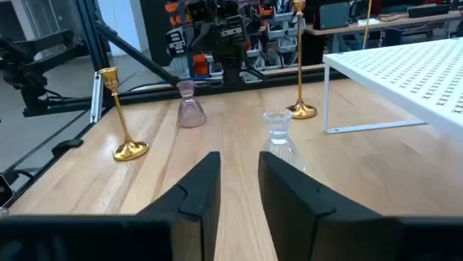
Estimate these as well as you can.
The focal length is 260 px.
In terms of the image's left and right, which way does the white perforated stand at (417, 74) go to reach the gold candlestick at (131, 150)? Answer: left
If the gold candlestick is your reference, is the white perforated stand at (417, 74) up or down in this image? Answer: up
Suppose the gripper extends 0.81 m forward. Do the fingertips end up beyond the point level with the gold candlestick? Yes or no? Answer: Yes
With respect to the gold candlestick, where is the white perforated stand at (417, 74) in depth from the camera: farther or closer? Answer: closer
